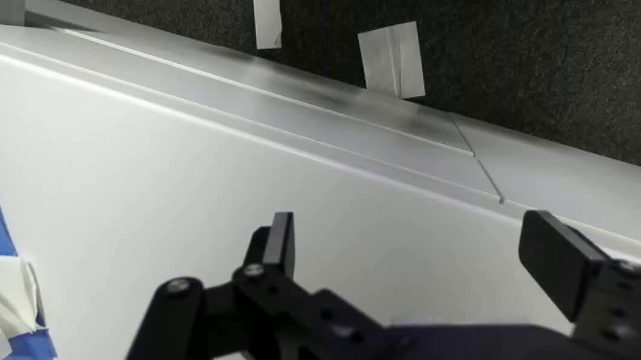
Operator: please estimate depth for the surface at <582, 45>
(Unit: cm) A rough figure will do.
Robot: 92cm.
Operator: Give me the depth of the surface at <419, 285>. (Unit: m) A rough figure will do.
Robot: 0.38m.
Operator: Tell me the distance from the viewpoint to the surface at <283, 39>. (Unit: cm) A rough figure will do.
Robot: 102cm.
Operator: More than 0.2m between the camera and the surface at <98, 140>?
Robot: Yep.
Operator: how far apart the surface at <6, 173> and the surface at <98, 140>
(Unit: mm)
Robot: 121mm.
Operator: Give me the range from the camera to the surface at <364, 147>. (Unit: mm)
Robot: 424mm.
